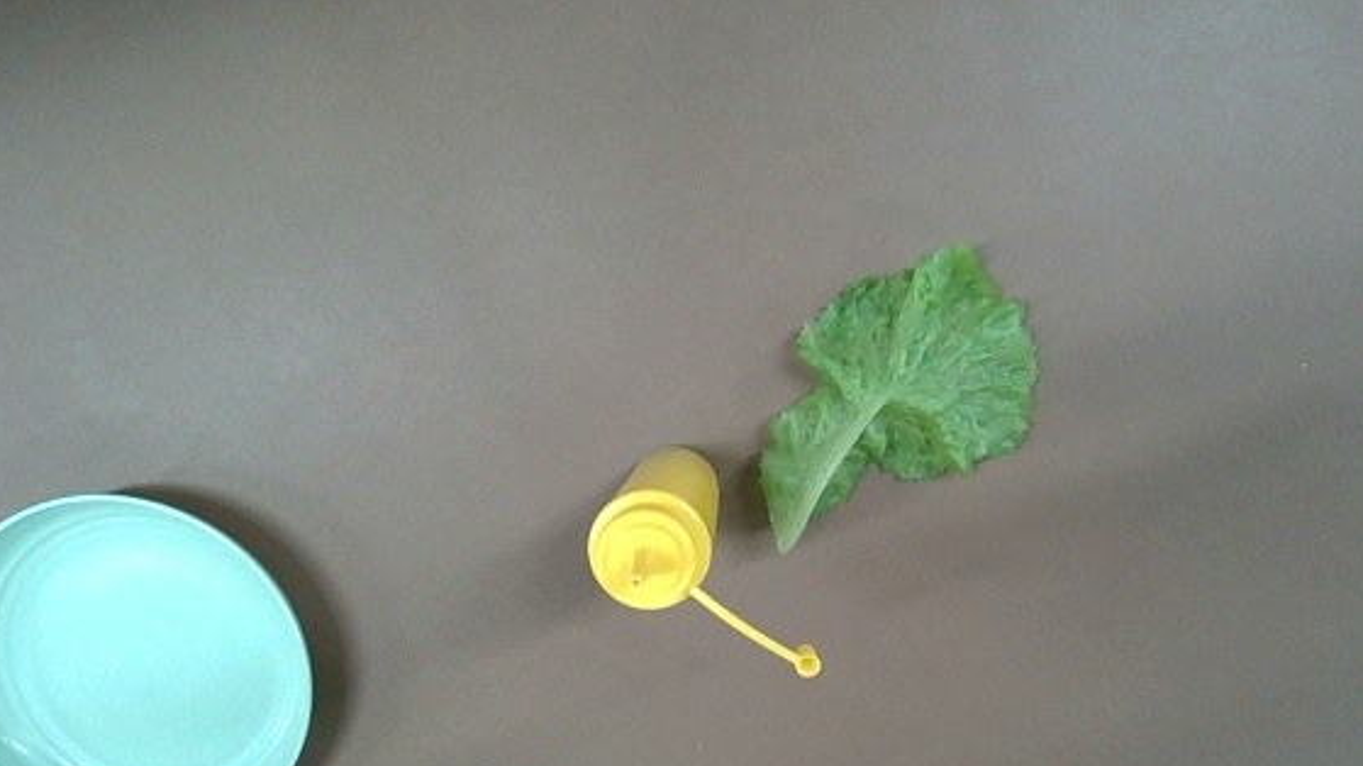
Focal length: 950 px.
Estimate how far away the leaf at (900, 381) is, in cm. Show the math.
Real size ≈ 14.1 cm
Edge pixels: (771, 438), (1026, 327)
Size in pixels = √((1026 − 771)² + (438 − 327)²) = 278 px
Depth = focal length × real size ÷ size in pixels = 950 × 14.1 ÷ 278 = 48.2 cm
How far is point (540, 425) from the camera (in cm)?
49.5
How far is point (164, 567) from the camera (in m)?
0.502
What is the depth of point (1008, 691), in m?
0.522
